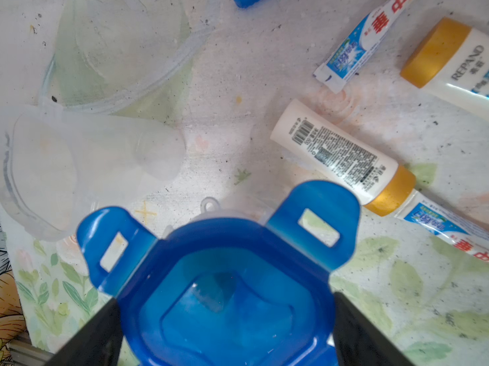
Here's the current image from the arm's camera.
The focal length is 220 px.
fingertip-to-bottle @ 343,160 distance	0.148 m
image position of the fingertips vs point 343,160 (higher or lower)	lower
